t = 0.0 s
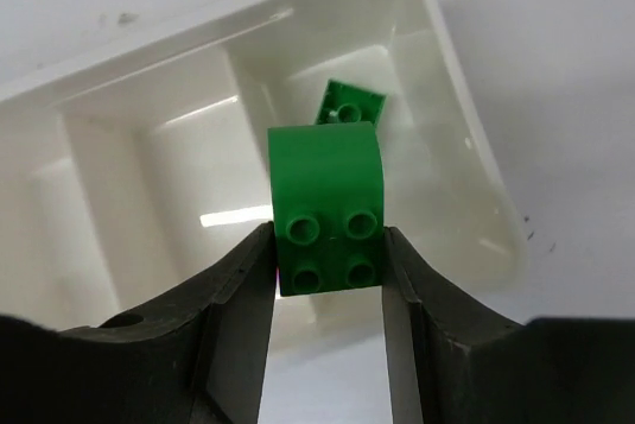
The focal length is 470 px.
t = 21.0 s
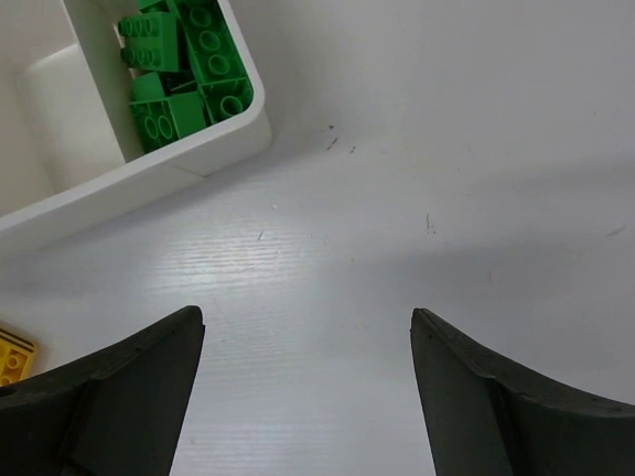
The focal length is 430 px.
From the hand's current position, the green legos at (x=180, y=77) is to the left.
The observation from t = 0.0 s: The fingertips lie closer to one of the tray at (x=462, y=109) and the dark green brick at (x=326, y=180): the dark green brick.
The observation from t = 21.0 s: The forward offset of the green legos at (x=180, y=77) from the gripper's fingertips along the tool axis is 19cm.
